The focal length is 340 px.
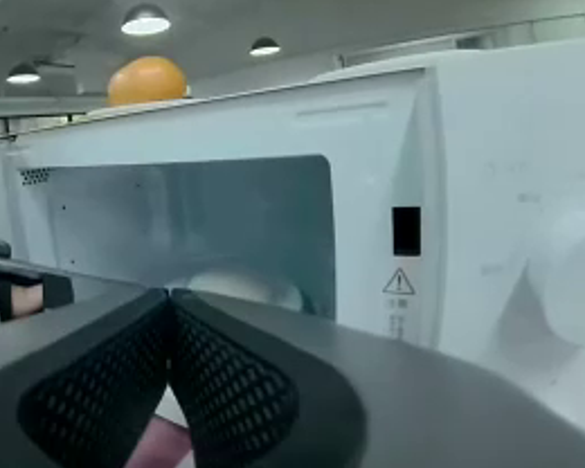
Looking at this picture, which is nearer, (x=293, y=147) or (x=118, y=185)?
(x=293, y=147)

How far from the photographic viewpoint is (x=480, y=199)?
0.116 m

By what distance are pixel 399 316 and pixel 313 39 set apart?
5601 millimetres

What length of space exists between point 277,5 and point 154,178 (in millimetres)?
5447

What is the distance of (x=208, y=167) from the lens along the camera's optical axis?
0.469m

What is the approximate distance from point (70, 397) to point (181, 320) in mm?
41

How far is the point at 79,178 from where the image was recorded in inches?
12.94

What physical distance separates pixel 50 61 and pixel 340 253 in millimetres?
6086

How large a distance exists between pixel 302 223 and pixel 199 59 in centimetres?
606.7

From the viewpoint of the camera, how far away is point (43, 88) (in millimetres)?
4377

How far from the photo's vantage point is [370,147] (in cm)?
15.2

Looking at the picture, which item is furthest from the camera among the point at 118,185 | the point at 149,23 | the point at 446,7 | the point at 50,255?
the point at 446,7

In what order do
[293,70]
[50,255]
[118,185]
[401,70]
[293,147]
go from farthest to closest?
[293,70]
[118,185]
[50,255]
[293,147]
[401,70]

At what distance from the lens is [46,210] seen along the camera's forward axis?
27.9 centimetres

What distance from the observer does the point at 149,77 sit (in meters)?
0.315

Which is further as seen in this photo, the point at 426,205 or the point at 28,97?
the point at 28,97

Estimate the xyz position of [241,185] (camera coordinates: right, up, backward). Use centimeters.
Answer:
(-6.7, 6.4, -46.3)

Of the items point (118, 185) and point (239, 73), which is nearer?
point (118, 185)

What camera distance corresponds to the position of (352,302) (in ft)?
0.590

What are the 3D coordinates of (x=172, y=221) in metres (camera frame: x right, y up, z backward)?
(-0.176, 0.013, -0.491)

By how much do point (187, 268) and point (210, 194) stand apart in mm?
110

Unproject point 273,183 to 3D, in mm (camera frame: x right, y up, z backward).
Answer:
(-23, 65, -447)

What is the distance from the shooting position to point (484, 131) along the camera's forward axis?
0.358ft
